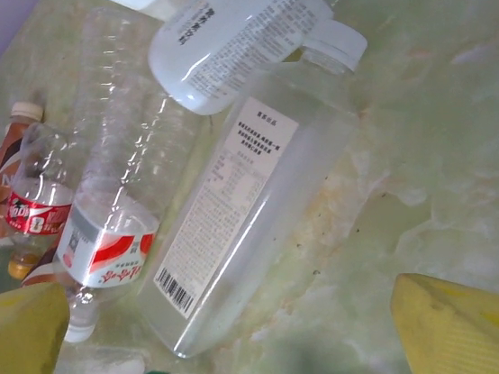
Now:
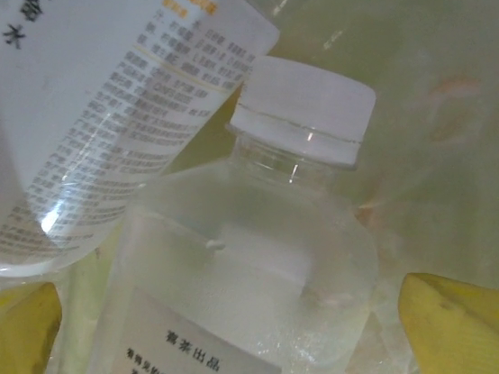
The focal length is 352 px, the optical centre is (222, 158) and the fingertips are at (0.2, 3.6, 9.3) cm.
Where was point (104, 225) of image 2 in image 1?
[232, 90]
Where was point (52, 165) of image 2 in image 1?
[226, 47]
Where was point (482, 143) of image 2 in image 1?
[425, 82]
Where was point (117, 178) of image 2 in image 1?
[247, 63]
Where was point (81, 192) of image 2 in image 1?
[232, 64]
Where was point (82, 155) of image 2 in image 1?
[239, 46]
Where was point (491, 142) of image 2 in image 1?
[430, 81]
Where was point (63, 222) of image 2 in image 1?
[219, 78]
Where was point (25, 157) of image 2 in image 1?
[217, 42]
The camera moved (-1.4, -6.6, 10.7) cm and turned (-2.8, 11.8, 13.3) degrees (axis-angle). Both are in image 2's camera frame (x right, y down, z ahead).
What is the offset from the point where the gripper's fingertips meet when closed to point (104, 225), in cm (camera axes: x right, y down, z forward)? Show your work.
In image 1: (232, 90)
Lens distortion: small
Corrected for the turn = (232, 90) rotated by (2.8, -11.8, -13.3) degrees = (141, 79)
Disparity in y = 79 - 225 = -146 px
Pixels from centre = 79 - 158 = -79 px
Depth = (focal length × move down - pixels from centre × move ahead) / disparity = (352 × (-6.6) - (-79) × 10.7) / (-146) = (-2323.2 - (-845.3)) / (-146) = -1477.9 / (-146) = 10.1 cm
Right of the camera = (x - centre x) × depth / focal length = (104 - 222) × 10.1 / 352 = -3.4 cm
Down from the camera = (y - centre y) × depth / focal length = (225 - 158) × 10.1 / 352 = 1.9 cm
From the fingertips = (right, down, depth) - fingertips = (-3.4, 1.9, 10.1) - (0.2, 3.6, 9.3) = (-3.6, -1.7, 0.8) cm
Is that point where the fingertips would close? maybe
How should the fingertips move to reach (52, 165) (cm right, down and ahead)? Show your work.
In image 1: (226, 47)
Lens distortion: small
Corrected for the turn = (226, 47) rotated by (2.8, -11.8, -13.3) degrees = (124, 35)
Disparity in y = 35 - 165 = -130 px
Pixels from centre = 35 - 158 = -123 px
Depth = (focal length × move down - pixels from centre × move ahead) / disparity = (352 × (-6.6) - (-123) × 10.7) / (-130) = (-2323.2 - (-1316.1)) / (-130) = -1007.1 / (-130) = 7.7 cm
Right of the camera = (x - centre x) × depth / focal length = (52 - 222) × 7.7 / 352 = -3.7 cm
Down from the camera = (y - centre y) × depth / focal length = (165 - 158) × 7.7 / 352 = 0.2 cm
From the fingertips = (right, down, depth) - fingertips = (-3.7, 0.2, 7.7) - (0.2, 3.6, 9.3) = (-3.9, -3.4, -1.6) cm
Is that point where the fingertips would close? no
